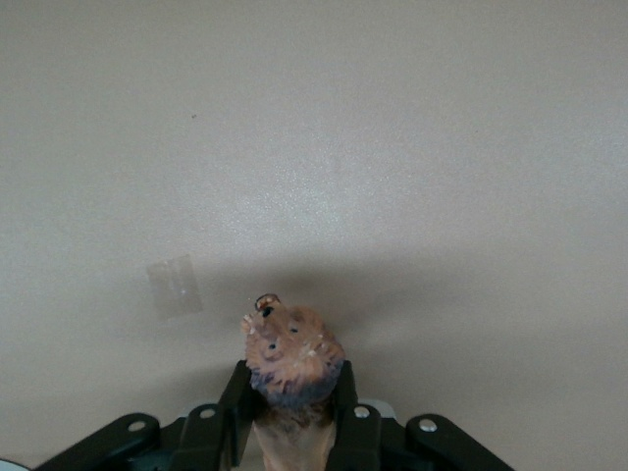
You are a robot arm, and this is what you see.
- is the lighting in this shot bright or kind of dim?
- kind of dim
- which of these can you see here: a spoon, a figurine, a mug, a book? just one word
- figurine
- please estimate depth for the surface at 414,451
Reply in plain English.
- Looking through the camera, the surface at 414,451 is about 10.4cm away.
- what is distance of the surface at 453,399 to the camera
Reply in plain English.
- The surface at 453,399 has a depth from the camera of 19.3cm.
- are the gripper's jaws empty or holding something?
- holding something
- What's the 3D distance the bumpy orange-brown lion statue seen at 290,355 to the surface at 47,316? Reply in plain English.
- Going straight from the bumpy orange-brown lion statue seen at 290,355 to the surface at 47,316 covers 13.7cm.
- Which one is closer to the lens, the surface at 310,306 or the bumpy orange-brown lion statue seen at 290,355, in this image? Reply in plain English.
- Checking the surface at 310,306 against the bumpy orange-brown lion statue seen at 290,355, the one with less depth is the bumpy orange-brown lion statue seen at 290,355.
